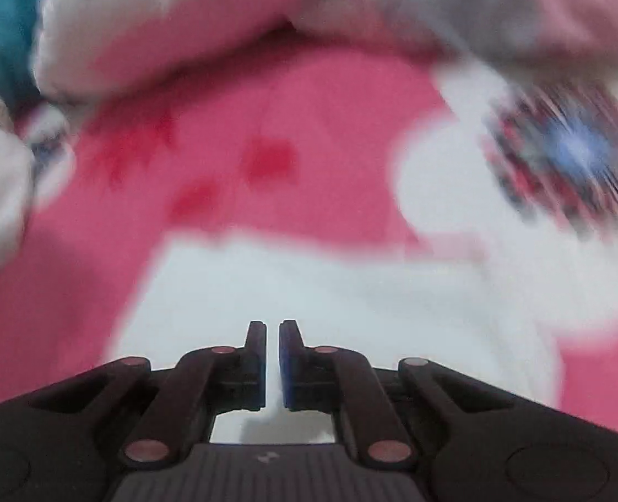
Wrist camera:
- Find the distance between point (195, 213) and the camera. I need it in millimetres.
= 282
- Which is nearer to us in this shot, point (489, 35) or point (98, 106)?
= point (489, 35)
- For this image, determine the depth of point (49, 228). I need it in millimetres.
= 336
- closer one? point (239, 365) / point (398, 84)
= point (239, 365)
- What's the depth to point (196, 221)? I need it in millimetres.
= 278
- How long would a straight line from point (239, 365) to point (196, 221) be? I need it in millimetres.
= 197
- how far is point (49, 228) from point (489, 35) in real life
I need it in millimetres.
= 402
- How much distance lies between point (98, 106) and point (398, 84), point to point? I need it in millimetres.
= 336
